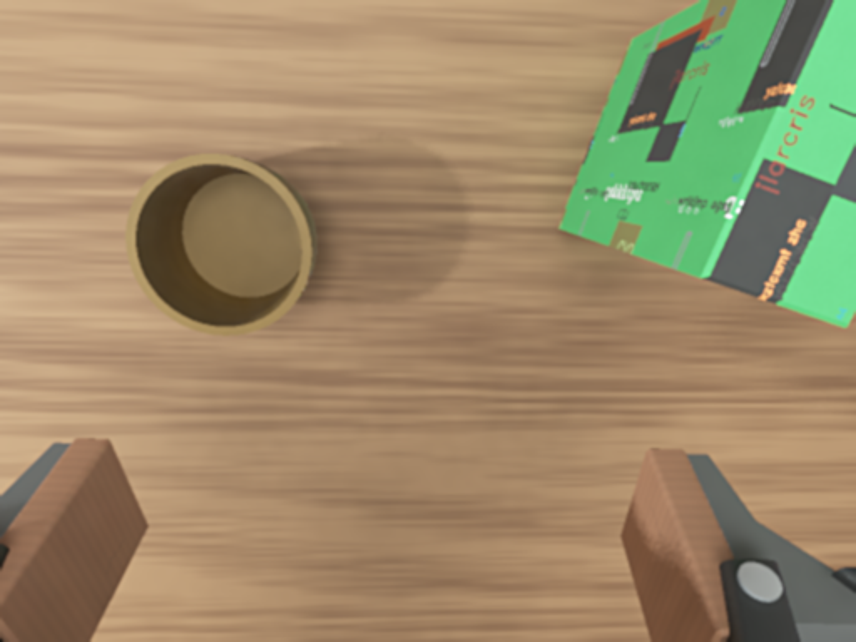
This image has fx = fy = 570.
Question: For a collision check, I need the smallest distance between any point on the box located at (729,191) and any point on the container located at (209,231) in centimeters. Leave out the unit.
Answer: 7

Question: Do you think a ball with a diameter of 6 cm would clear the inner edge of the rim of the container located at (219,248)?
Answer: Nope.

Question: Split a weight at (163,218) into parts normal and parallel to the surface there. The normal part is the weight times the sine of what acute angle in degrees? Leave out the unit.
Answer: 6

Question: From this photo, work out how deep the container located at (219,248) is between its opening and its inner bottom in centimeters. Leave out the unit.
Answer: 3

